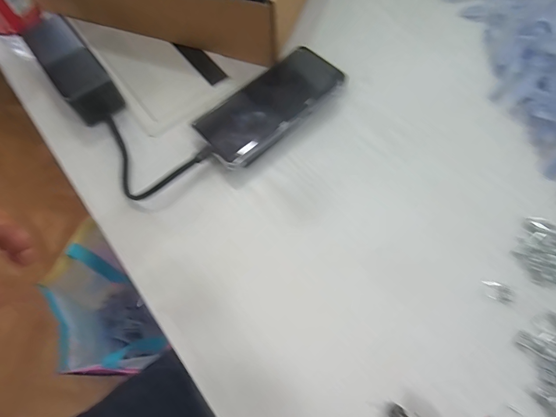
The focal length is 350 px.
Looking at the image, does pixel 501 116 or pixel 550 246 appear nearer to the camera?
pixel 550 246

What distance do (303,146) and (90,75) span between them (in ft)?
0.760

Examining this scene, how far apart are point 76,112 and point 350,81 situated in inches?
11.94

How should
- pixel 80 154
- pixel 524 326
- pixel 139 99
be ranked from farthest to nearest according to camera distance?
1. pixel 139 99
2. pixel 80 154
3. pixel 524 326

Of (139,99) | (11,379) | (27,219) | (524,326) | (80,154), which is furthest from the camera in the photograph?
(27,219)

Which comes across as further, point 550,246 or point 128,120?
point 128,120

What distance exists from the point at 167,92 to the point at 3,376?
0.981m

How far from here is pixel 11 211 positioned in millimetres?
1101

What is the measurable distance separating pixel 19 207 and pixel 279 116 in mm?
1095

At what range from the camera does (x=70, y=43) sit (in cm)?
37.2

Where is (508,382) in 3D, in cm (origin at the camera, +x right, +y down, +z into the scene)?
(18.4, 13.8, 28.0)

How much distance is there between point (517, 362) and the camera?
28.6 cm

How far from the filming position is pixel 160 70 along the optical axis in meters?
0.439

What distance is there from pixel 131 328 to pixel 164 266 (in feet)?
2.295

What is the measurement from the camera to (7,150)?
52.77 inches

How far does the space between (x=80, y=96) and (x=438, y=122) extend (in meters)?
0.387

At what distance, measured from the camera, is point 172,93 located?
41.8cm

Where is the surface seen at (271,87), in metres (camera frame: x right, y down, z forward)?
(-0.007, -0.135, 0.392)

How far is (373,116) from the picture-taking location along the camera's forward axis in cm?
39.7

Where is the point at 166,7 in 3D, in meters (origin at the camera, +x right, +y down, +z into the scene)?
(-0.133, -0.240, 0.419)

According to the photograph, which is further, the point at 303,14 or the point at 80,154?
the point at 303,14

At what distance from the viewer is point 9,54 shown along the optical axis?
1.417 ft

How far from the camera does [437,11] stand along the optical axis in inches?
18.07
